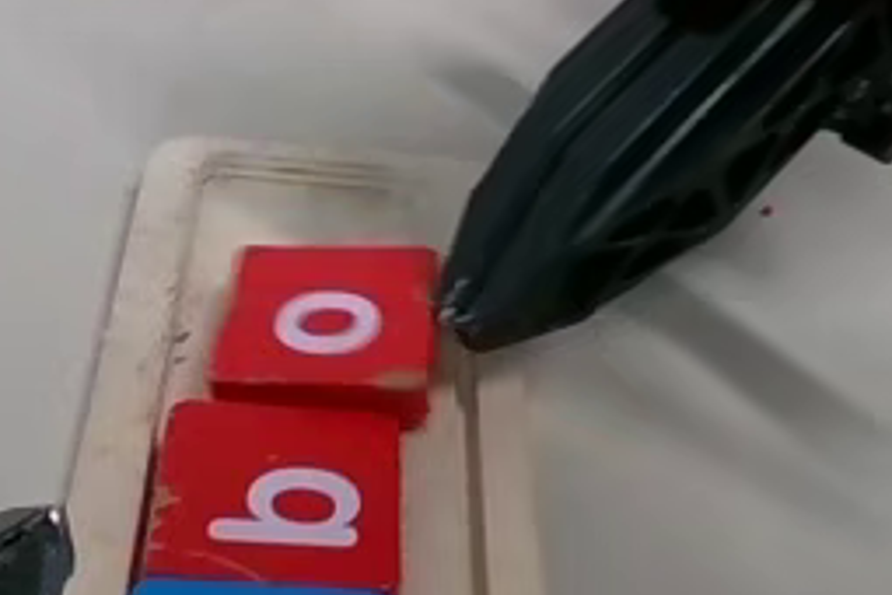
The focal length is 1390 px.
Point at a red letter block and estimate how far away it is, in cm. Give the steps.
Location: (330, 327)
Endpoints: (228, 308), (435, 340)
Apparent span = √((435 - 228)² + (340 - 308)²) = 209 px
Physical span ≈ 3.0 cm
Distance from the camera = focal length · physical span / apparent span = 1390 · 3.0 / 209 = 20.0 cm
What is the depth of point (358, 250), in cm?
21.3
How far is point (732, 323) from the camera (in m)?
0.228
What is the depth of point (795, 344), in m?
0.226
